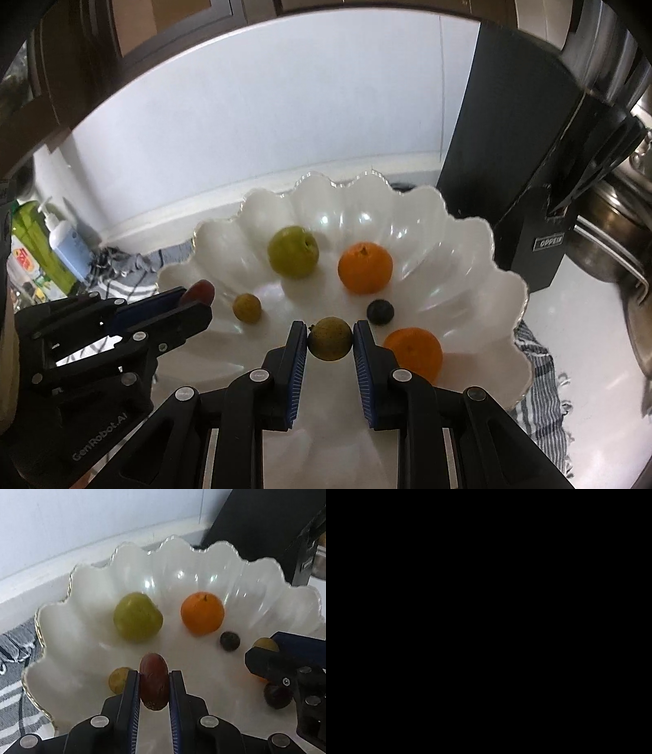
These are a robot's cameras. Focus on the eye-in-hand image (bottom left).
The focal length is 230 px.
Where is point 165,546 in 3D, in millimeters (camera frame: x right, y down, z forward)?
(3, -88, 267)

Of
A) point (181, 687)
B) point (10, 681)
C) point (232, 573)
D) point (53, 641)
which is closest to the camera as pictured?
point (181, 687)

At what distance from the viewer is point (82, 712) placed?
0.529 ft

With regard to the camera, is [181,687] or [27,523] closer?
[181,687]

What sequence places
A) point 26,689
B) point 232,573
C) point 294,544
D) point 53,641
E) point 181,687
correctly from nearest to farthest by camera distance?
point 181,687 → point 26,689 → point 53,641 → point 294,544 → point 232,573

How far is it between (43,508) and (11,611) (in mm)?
124

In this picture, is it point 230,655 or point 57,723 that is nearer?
point 57,723

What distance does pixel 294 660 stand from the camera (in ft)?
0.386

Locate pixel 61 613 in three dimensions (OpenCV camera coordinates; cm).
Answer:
(-8.9, -0.7, 19.2)

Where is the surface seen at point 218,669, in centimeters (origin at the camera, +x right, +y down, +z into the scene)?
(5.4, 4.7, 22.3)

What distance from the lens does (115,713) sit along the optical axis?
0.287 ft

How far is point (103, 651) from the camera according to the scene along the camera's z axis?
22.0 centimetres

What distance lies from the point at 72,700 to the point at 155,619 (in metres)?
0.108

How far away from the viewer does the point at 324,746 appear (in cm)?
6.6

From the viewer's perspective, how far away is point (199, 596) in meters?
0.239

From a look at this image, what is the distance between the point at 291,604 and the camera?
237mm

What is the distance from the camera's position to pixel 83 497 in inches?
8.87

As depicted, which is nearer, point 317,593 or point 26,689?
point 26,689

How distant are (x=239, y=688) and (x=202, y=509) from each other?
288 millimetres

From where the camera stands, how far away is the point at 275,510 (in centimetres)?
22.8

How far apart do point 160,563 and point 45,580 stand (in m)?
0.138

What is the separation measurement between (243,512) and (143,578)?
15.7 cm

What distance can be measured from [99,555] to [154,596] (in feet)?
0.294
